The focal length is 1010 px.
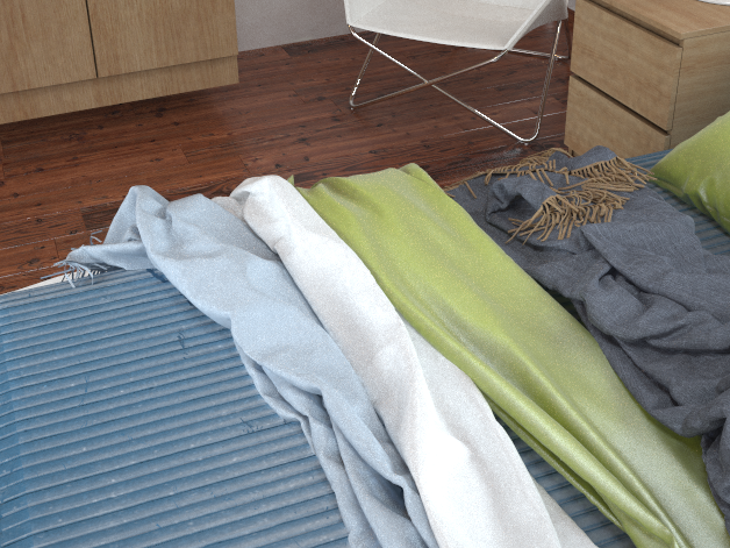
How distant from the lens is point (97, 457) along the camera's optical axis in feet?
5.01

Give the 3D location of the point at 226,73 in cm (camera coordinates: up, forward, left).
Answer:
(63, 313, 44)

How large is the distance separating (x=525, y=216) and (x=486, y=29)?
1183 mm

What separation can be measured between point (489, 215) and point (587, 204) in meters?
0.20

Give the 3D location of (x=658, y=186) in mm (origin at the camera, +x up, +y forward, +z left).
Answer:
(188, 2188, -622)

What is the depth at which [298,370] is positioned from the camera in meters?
1.59

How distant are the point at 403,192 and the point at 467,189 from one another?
0.26m

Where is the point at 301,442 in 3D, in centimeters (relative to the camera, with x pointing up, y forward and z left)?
(-25, 155, 10)

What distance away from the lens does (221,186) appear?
2838mm

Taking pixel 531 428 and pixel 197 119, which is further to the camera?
pixel 197 119

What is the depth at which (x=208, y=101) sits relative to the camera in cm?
333

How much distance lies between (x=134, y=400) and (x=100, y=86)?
1.62 metres

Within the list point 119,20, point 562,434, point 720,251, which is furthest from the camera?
point 119,20

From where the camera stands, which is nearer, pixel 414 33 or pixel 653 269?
pixel 653 269

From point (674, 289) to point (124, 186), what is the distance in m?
1.71

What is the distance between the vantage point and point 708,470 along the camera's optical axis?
1351mm

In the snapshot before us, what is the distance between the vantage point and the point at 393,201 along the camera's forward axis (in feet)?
6.41

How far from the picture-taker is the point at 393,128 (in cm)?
313

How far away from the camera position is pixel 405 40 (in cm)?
377

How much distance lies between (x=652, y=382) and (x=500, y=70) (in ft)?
7.06

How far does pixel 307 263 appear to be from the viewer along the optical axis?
5.97 ft

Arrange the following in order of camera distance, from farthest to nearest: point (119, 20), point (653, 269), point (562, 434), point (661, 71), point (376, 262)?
point (119, 20) → point (661, 71) → point (376, 262) → point (653, 269) → point (562, 434)
